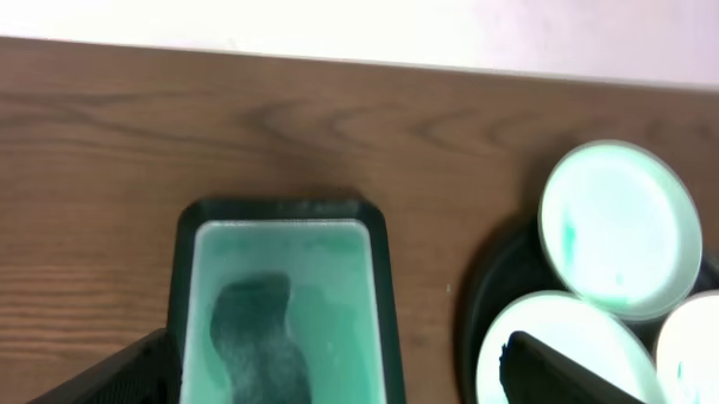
the white plate at (619, 225) lateral side vs the fingertips = right
remaining stroke from the jaw tips to the white plate at (619, 225) = 12 inches
